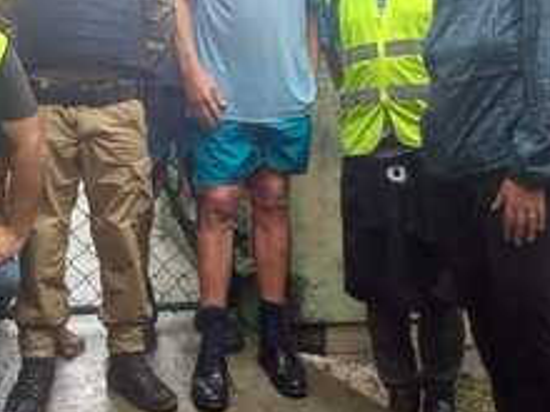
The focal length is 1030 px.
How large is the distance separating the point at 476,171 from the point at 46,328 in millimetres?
1500

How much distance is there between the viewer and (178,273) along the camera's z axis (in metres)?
5.22

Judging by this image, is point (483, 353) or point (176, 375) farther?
point (176, 375)

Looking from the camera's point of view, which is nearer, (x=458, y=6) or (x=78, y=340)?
(x=458, y=6)

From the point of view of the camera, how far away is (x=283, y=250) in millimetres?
3730

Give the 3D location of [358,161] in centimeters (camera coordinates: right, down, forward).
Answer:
(28, -16, 362)

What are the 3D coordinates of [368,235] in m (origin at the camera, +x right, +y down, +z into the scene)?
(0.31, 0.09, 3.60)

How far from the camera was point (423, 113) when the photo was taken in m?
3.37

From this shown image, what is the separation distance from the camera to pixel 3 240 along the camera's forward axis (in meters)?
2.97

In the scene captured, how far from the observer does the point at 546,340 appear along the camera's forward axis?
9.32 ft

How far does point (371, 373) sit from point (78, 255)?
157cm

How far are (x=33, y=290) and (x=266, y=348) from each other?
0.90m

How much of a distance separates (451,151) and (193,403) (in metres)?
1.25

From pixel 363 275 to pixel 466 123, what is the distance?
908mm

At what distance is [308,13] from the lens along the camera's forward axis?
368cm

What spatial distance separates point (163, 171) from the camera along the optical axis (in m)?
4.61

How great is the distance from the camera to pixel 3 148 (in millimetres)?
3122

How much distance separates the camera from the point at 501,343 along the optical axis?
2.92 metres

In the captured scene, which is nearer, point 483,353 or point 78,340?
point 483,353

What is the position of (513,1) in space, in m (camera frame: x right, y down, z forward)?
(0.63, -0.55, 2.79)

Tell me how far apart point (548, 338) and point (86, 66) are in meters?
1.69
